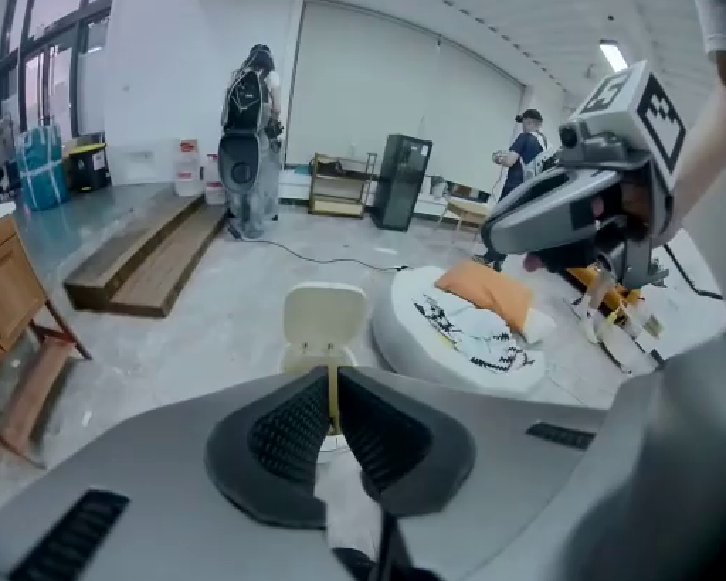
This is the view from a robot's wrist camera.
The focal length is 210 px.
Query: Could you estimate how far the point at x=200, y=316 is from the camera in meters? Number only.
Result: 0.93
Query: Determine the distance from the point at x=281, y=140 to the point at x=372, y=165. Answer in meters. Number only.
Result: 1.18
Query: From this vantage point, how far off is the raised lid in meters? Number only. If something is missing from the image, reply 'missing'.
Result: 0.49
